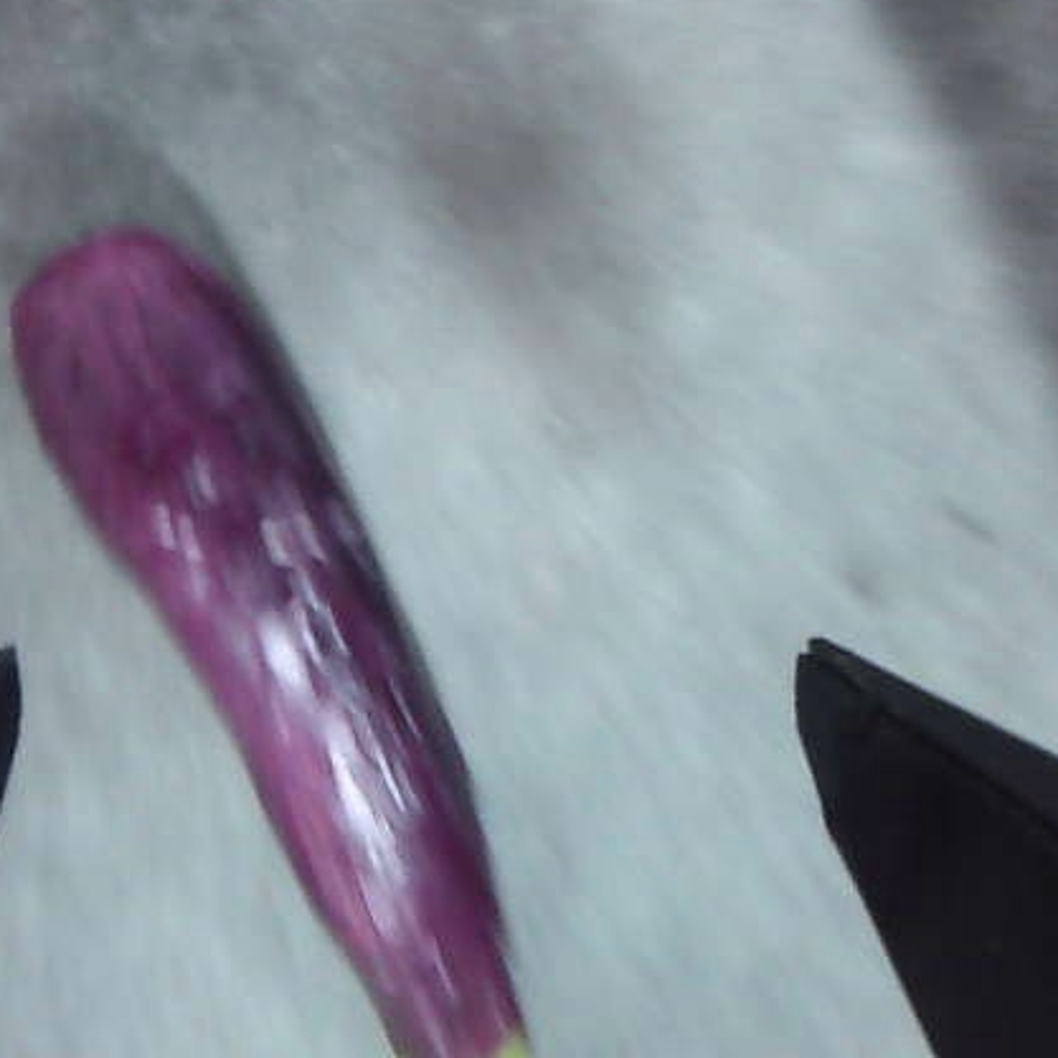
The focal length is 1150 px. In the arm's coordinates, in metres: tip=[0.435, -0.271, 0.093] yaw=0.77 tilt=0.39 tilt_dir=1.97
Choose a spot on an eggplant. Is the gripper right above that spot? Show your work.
Eggplant: at (252, 627)
Going straight down, the gripper lands at: (366, 622)
Error right in the picture ≈ -0.018 m
Error up in the picture ≈ 0.000 m
Picture right, in the arm's axes = (cos(yaw), sin(yaw)) = (cos(0.77), sin(0.77)) = (0.718, 0.696)
Picture up, in the arm's axes = (-sin(yaw), cos(yaw)) = (-0.696, 0.718)
Move = error right × picture right + error up × picture up = -0.018 × (0.718, 0.696) + 0.000 × (-0.696, 0.718) = (-0.013, -0.013) m
Target = tip + move = (0.435, -0.271) + (-0.013, -0.013) = (0.422, -0.284) m
Length of the move = √((-0.013)² + (-0.013)²) = 0.018 m
Lined up (within 0.02 m)? 0.018 < 0.02, so yes
